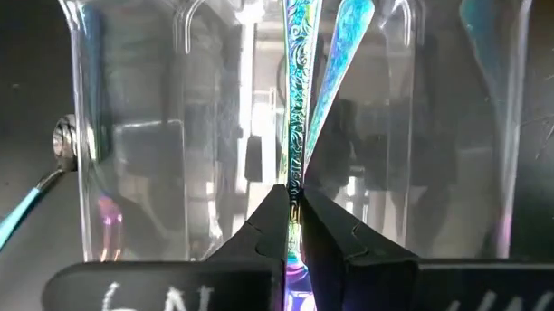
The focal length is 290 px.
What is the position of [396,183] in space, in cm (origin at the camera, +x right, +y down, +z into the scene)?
(7.6, 1.8, 18.9)

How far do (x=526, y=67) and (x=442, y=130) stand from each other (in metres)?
0.058

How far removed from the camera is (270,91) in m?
0.192

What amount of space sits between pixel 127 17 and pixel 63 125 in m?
0.086

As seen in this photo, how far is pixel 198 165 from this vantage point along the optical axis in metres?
0.204

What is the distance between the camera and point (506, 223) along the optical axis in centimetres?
18.4

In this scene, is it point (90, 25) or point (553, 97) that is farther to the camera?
point (90, 25)

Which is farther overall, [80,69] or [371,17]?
[80,69]

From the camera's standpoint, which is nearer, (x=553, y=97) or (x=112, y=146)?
(x=553, y=97)

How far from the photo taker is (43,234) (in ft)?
0.750

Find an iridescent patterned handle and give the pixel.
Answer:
(295, 89)

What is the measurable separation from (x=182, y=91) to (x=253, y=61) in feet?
0.174

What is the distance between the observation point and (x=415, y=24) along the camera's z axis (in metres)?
0.177

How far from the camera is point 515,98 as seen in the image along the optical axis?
6.89 inches

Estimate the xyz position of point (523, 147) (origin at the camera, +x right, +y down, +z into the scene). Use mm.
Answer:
(148, -5, 178)

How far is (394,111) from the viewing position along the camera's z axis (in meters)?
0.184

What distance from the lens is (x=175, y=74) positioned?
199 millimetres

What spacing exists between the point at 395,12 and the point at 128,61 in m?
0.180
